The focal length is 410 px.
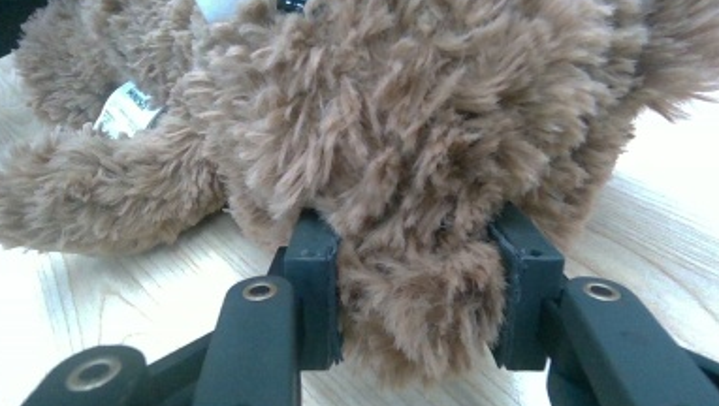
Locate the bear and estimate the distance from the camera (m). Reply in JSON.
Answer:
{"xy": [415, 117], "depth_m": 0.075}

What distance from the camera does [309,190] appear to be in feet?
0.27

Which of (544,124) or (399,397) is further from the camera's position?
(399,397)

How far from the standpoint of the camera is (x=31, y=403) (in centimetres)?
5.0

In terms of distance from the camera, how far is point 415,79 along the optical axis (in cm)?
7.4

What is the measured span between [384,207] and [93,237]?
0.455 ft

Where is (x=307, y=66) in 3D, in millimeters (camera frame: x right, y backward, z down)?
(-10, -77, -26)

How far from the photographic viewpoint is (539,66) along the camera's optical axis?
2.87 inches

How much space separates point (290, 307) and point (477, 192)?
0.135ft

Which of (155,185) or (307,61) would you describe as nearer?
(307,61)

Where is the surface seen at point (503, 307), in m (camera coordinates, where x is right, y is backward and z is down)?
(0.027, -0.076, 0.020)

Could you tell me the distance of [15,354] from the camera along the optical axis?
161 millimetres

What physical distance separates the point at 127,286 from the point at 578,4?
0.18m

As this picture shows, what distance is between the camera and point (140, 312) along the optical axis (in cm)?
15.9

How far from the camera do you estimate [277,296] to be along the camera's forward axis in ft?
0.22

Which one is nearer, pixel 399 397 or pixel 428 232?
pixel 428 232

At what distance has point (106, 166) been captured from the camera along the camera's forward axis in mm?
154
